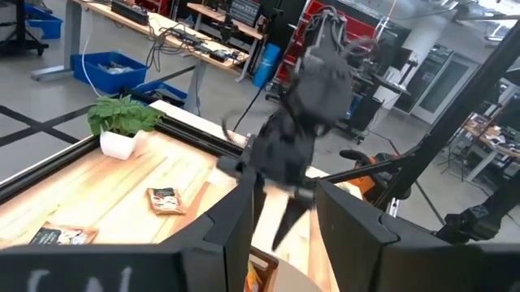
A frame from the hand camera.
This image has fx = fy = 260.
[request] Out of the packet seen at (166, 203) and the potted plant seen at (122, 117), which is the smaller object in actual size?
[A] the packet
[B] the potted plant
[reply] A
[request] Does the packet seen at (166, 203) have to shift right or left so it's in the horizontal middle of the photo?
[A] right
[B] left
[reply] A
[request] Say whether the potted plant seen at (122, 117) appears up or down from the packet seen at (166, 203) in the image.
[A] up
[B] down
[reply] A
